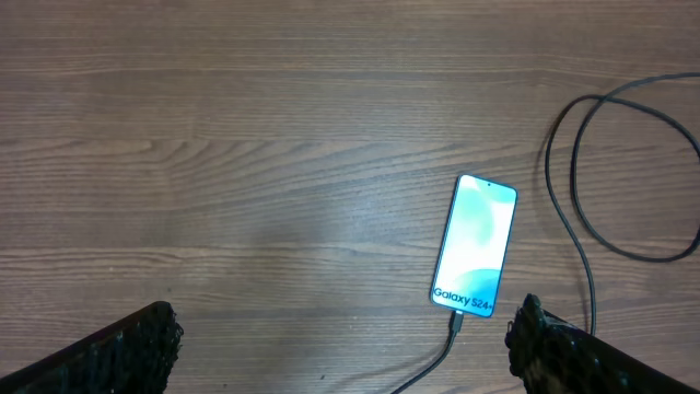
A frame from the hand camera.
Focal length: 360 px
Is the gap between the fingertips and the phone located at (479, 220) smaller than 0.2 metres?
No
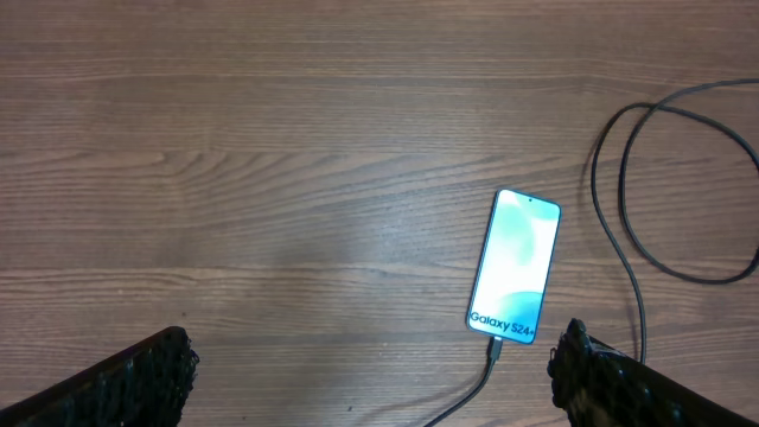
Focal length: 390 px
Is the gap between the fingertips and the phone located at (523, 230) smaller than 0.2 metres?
No
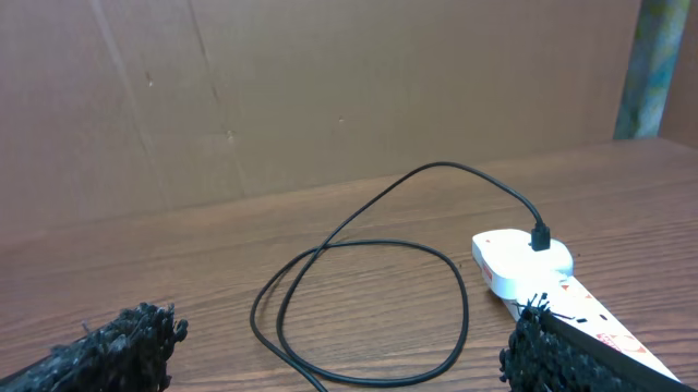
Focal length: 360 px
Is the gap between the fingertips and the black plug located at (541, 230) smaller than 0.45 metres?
Yes
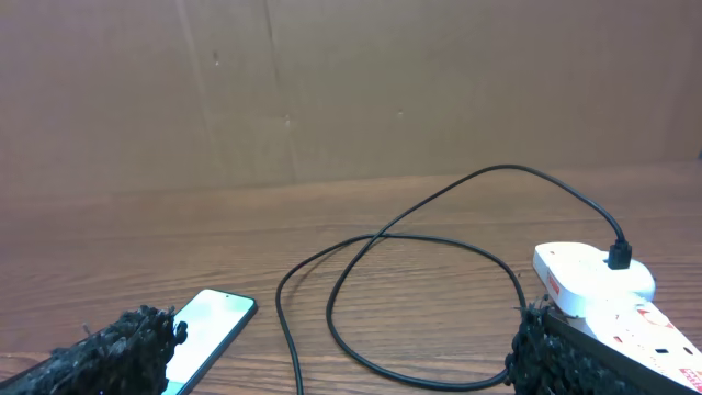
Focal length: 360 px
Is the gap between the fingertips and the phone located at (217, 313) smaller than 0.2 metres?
No
